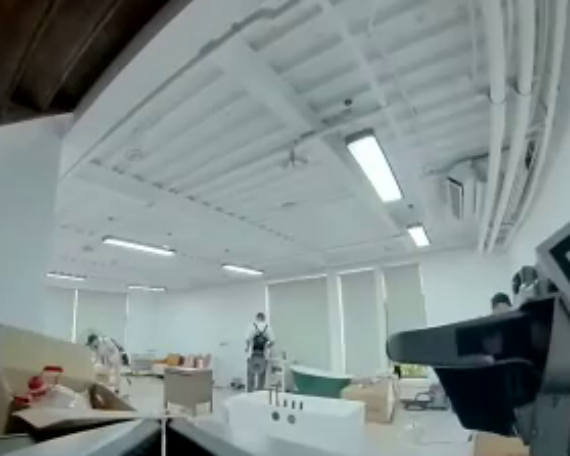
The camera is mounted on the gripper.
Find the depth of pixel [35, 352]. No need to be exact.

110 cm

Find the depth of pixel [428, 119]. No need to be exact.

251 cm

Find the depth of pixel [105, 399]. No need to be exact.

115 cm

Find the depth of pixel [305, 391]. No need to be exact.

538 cm

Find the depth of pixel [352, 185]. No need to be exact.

297 cm

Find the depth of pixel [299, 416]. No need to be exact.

304 cm

